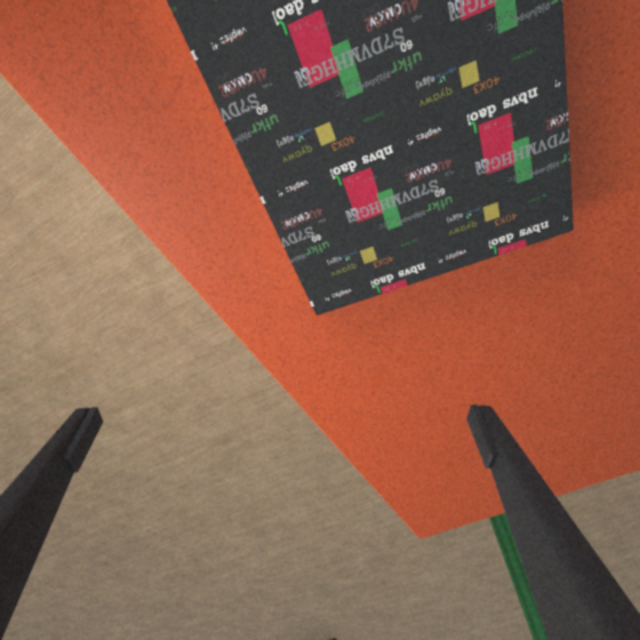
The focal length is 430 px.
* **the book located at (392, 130) sideways distance from gripper:** 1.9in right.
* **finger-to-pixel (447, 261) gap:** 6.7in.
* **lateral correction for pixel (78, 13):** 3.9in left.
* **the book located at (392, 130) z-depth:** 8.3in.
* **pixel (495, 92) sideways correction:** 3.7in right.
